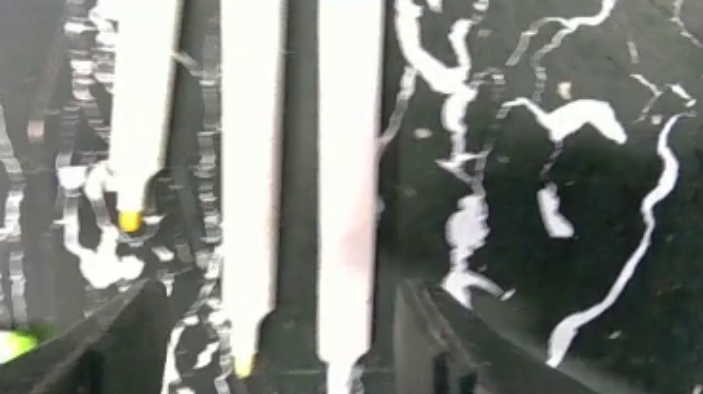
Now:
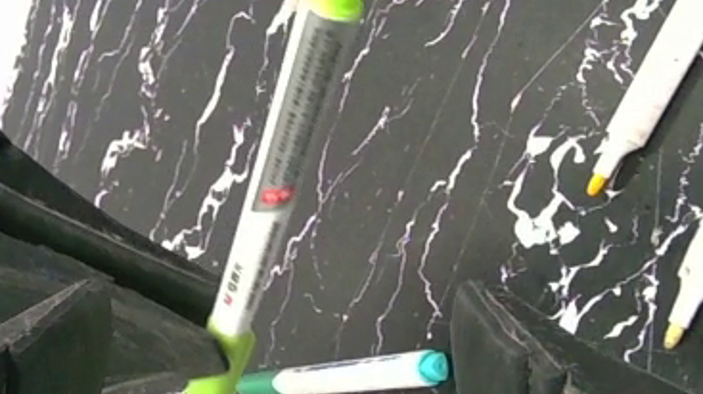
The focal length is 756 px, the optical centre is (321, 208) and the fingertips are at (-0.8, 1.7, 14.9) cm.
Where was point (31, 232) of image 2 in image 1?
out of view
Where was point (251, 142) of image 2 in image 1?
out of view
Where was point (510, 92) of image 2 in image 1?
[23, 120]
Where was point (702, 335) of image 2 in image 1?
[269, 354]
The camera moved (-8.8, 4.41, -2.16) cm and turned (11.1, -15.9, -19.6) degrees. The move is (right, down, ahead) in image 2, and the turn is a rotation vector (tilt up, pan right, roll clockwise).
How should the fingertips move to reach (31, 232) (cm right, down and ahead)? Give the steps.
Same point in image 1: out of view, so can't triangulate
Depth by eye ≈ 19.4 cm
Right of the camera = (x - centre x) × depth / focal length = (31 - 321) × 19.4 / 756 = -7.4 cm
Down from the camera = (y - centre y) × depth / focal length = (232 - 208) × 19.4 / 756 = 0.6 cm
Offset = (right, down, depth) - fingertips = (-7.4, 0.6, 19.4) - (-0.8, 1.7, 14.9) = (-6.6, -1.1, 4.5) cm
If I closed now, would that point be between the fingertips? no
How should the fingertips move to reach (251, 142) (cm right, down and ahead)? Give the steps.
Same point in image 1: out of view, so can't triangulate
Depth by eye ≈ 39.6 cm
Right of the camera = (x - centre x) × depth / focal length = (251 - 321) × 39.6 / 756 = -3.7 cm
Down from the camera = (y - centre y) × depth / focal length = (142 - 208) × 39.6 / 756 = -3.5 cm
Offset = (right, down, depth) - fingertips = (-3.7, -3.5, 39.6) - (-0.8, 1.7, 14.9) = (-2.9, -5.2, 24.7) cm
If I closed now, would that point be between the fingertips? no
